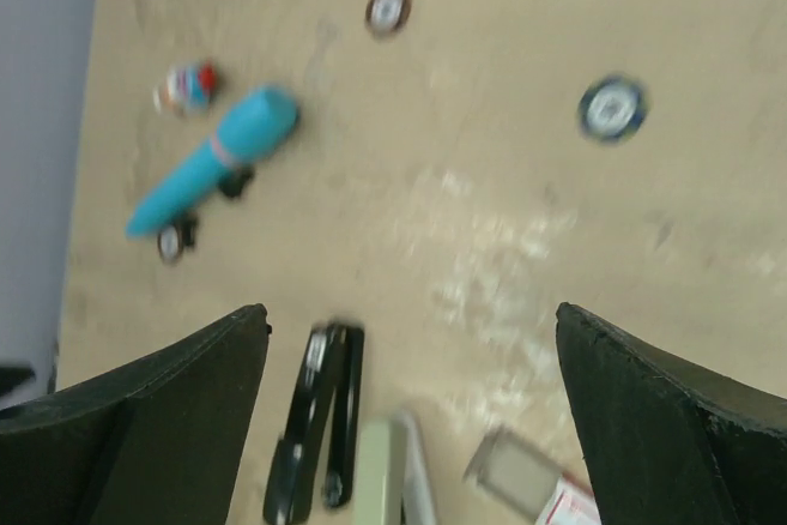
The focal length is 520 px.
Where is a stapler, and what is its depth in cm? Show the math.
Pixel: (394, 504)
Edges: (358, 471), (427, 471)
Size in pixels = 427 - 358 = 69 px
Real size: about 5.0 cm
Depth = focal length * real size / size in pixels = 520 * 5.0 / 69 = 37.7 cm
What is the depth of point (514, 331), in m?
0.348
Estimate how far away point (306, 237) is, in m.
0.436
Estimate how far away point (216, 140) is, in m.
0.430
